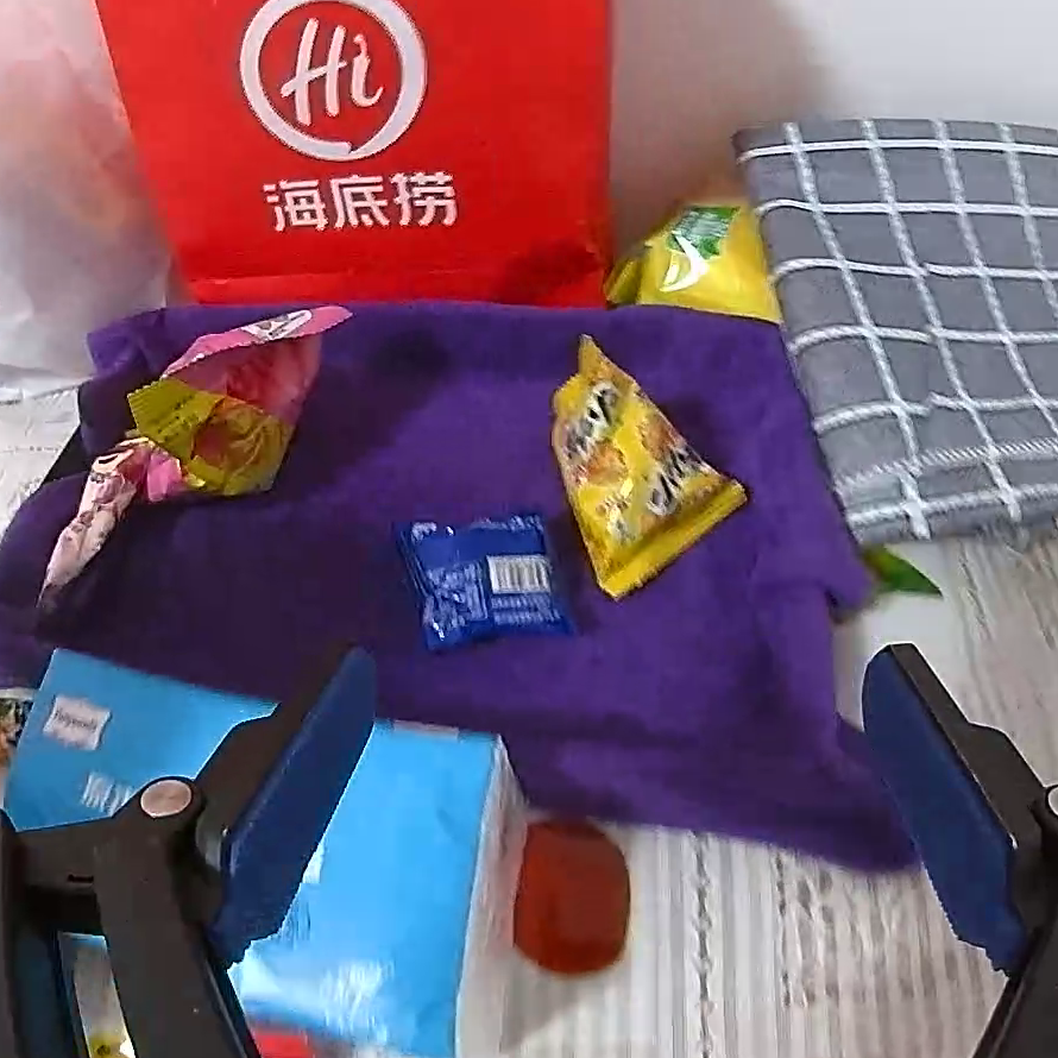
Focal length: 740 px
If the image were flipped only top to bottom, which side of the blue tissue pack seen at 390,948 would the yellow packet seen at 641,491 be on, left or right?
right

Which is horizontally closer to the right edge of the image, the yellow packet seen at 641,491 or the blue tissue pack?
the yellow packet

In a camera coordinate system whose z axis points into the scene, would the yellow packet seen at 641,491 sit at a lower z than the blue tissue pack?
no

